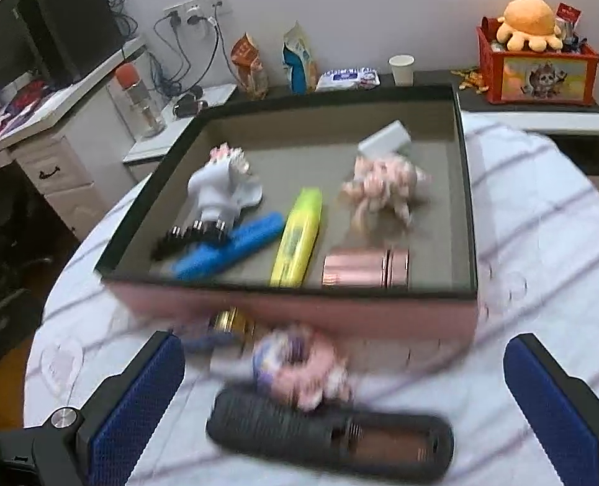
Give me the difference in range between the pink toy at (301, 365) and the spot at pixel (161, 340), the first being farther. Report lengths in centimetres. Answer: 11.3 centimeters.
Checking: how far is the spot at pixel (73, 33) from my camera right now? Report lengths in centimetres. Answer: 90.8 centimeters.
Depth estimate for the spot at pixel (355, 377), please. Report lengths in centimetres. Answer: 22.8 centimeters.
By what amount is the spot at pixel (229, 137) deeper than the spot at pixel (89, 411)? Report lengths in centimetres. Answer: 35.4 centimeters.
